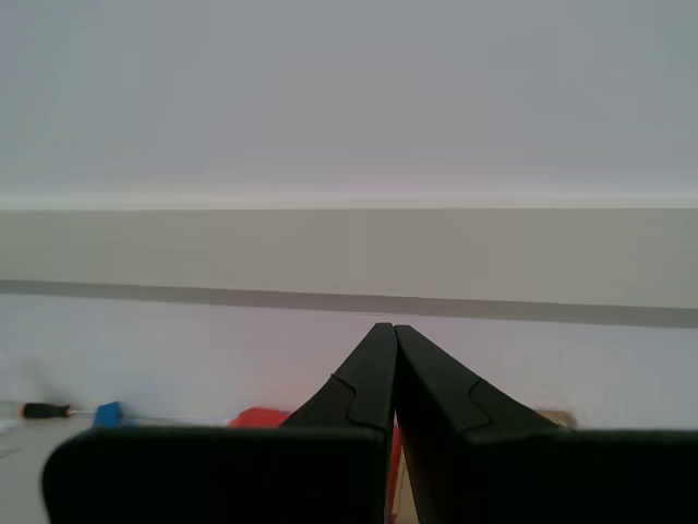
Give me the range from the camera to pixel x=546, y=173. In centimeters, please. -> 43.3
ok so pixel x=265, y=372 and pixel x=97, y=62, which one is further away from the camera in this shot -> pixel x=265, y=372
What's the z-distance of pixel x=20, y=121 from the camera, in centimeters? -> 56.4
